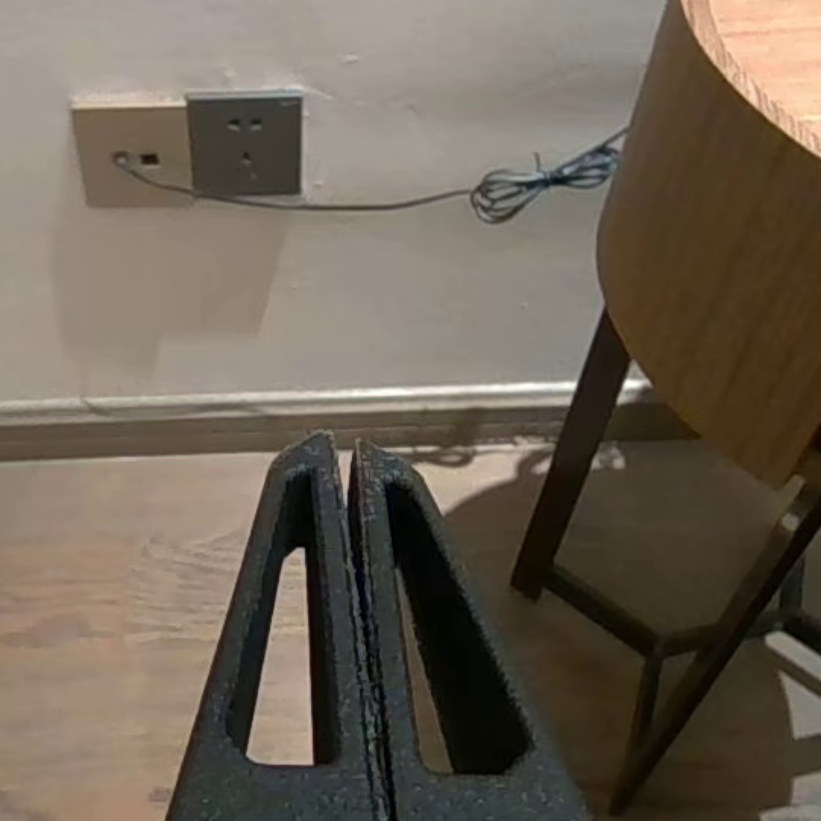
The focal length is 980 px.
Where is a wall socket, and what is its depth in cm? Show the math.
Position in the image: (217, 141)
Edges: (77, 157), (301, 141)
Size in the image = sqrt((301 - 77)^2 + (157 - 141)^2) = 225 px
Real size: about 17.5 cm
Depth = focal length * real size / size in the image = 980 * 17.5 / 225 = 76.2 cm
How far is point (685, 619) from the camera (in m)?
0.915
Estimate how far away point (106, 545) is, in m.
0.980
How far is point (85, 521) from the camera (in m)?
0.998
